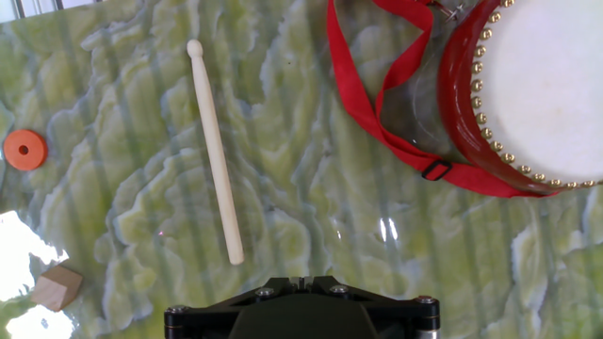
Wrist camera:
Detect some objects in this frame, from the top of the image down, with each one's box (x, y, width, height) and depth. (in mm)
1. red drum: [437, 0, 166, 193]; 316 mm
2. wooden drumstick: [187, 40, 57, 225]; 419 mm
3. orange wooden disc: [4, 130, 44, 41]; 437 mm
4. wooden block: [31, 266, 52, 46]; 426 mm

